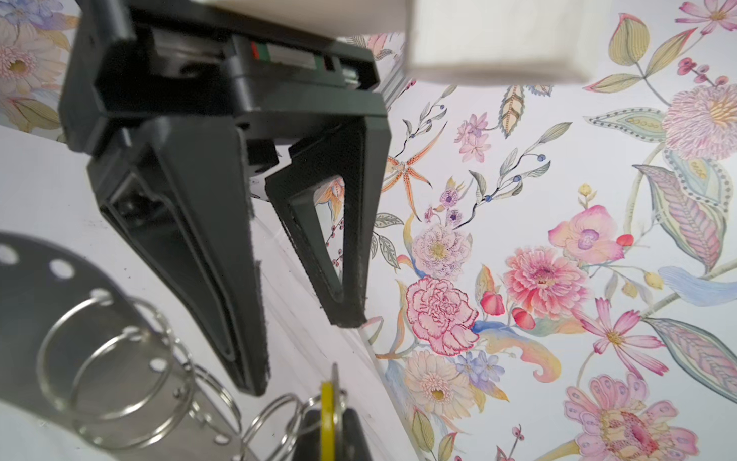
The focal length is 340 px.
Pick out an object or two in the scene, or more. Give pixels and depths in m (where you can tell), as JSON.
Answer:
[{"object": "keyring", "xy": [117, 373]}, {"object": "yellow key tag", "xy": [328, 439], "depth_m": 0.078}]

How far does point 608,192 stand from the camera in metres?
0.569

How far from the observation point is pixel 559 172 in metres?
0.612

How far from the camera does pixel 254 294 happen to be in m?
0.094

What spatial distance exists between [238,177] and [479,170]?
0.662m

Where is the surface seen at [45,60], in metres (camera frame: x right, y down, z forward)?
(-0.505, -0.250, 0.470)

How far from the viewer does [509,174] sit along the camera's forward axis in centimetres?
66.0

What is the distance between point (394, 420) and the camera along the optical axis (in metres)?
0.631

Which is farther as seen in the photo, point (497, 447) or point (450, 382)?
point (450, 382)

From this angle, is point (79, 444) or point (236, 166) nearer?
point (236, 166)

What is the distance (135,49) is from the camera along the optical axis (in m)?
0.074

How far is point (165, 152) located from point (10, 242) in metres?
0.478

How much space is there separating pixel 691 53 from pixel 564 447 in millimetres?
565

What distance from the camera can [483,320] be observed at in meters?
0.646

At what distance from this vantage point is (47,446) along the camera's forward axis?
27.5 cm

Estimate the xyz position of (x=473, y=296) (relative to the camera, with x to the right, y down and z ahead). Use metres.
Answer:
(0.192, 0.117, 0.663)

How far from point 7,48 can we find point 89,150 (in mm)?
616

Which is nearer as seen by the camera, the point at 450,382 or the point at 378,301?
the point at 450,382
